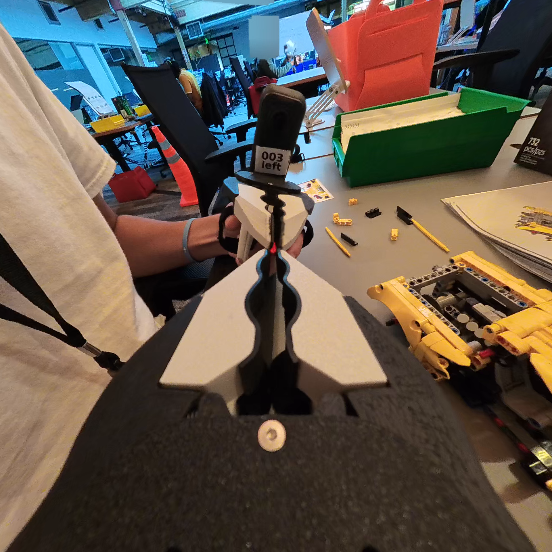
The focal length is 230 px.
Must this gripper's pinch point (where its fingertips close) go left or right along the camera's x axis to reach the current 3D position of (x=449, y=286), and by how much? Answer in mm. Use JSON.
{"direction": "right", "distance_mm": 185}

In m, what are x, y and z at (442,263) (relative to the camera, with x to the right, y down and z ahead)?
(0.213, -0.016, 0.296)

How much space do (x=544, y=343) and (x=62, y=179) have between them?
0.395m

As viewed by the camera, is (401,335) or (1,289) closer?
(1,289)

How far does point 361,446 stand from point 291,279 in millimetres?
68

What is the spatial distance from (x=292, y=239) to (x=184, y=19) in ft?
24.854

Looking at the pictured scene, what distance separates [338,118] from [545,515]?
0.686 m

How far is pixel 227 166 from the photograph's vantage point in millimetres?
918

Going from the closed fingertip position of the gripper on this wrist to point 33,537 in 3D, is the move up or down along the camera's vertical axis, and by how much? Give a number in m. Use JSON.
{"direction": "down", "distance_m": 0.061}

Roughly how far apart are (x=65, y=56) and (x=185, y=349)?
7.372 m

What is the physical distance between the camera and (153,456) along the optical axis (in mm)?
46

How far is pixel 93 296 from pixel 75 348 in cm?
4.8

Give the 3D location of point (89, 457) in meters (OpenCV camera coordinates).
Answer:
(-0.040, 0.039, 0.050)

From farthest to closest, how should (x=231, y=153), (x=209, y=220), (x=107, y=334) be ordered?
(x=231, y=153) → (x=209, y=220) → (x=107, y=334)

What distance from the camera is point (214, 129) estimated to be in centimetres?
437.2

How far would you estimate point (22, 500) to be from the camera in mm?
149

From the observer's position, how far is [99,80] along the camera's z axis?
488.3cm

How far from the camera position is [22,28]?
3873 mm

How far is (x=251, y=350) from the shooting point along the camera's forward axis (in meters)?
0.073

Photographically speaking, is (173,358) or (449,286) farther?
(449,286)

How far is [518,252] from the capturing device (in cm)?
26.8

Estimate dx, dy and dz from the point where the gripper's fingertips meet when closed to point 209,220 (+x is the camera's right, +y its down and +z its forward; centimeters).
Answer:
(-9.9, -6.7, 19.5)

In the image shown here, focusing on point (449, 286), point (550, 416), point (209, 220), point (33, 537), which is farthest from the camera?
point (209, 220)

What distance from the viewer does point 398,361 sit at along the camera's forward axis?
6.9cm

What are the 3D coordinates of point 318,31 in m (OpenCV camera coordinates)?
(0.131, -0.757, 0.717)

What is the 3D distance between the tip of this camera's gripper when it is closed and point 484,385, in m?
0.184

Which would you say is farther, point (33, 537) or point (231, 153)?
point (231, 153)
